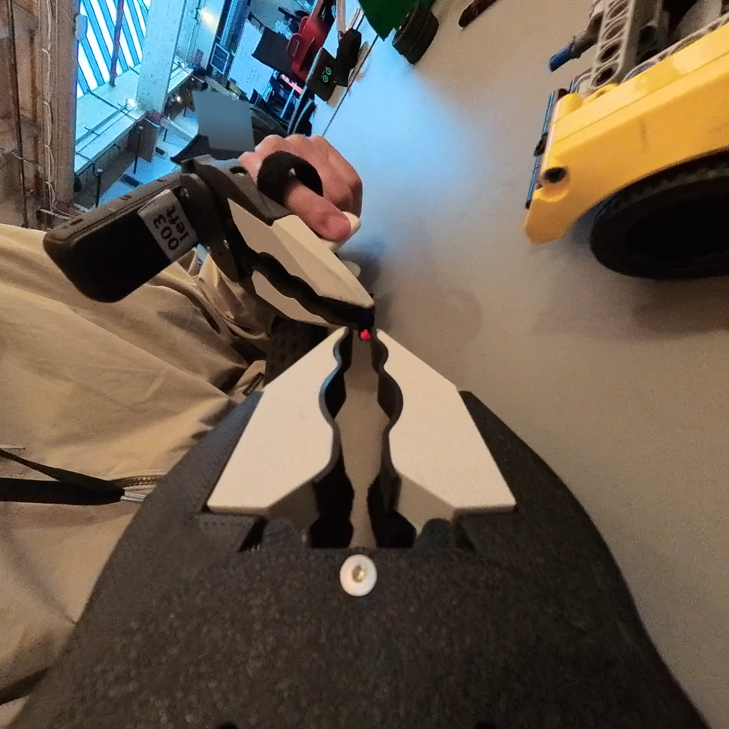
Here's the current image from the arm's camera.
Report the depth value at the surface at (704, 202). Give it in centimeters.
7.6 cm
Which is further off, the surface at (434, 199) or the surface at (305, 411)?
The surface at (434, 199)
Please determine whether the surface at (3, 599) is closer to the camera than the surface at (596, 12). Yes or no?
No
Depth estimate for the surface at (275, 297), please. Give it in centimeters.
20.1 cm
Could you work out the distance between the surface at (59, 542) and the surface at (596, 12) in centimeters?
39.9 cm
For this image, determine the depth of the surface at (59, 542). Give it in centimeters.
21.9 cm
